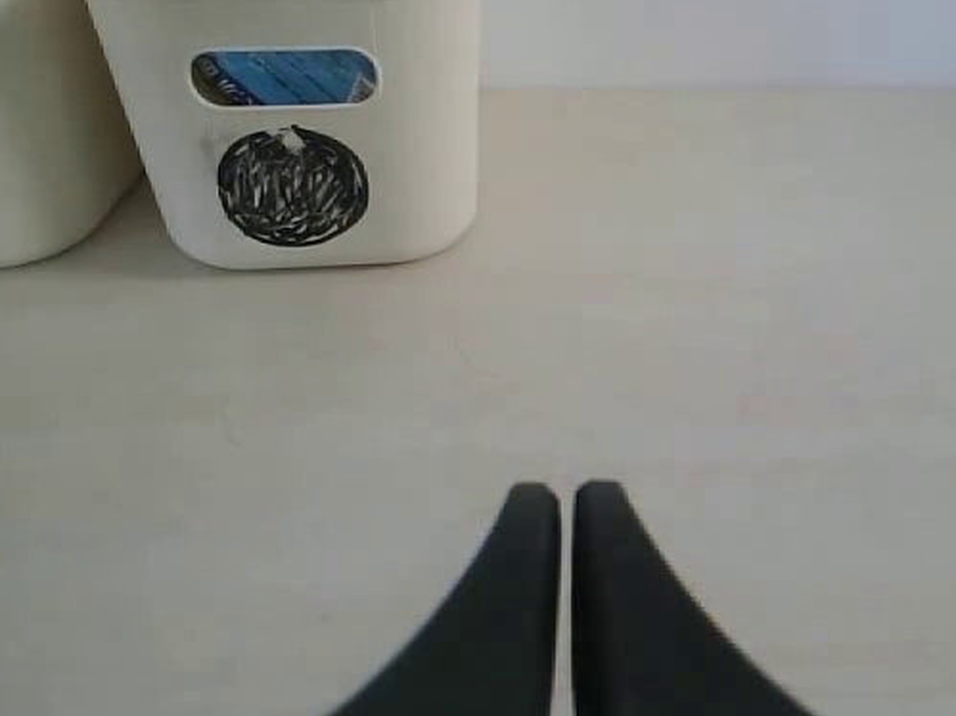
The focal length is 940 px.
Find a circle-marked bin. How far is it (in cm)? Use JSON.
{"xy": [387, 161], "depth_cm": 43.6}
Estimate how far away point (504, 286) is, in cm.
46.7
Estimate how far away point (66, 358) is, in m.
0.415
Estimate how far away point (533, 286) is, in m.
0.468
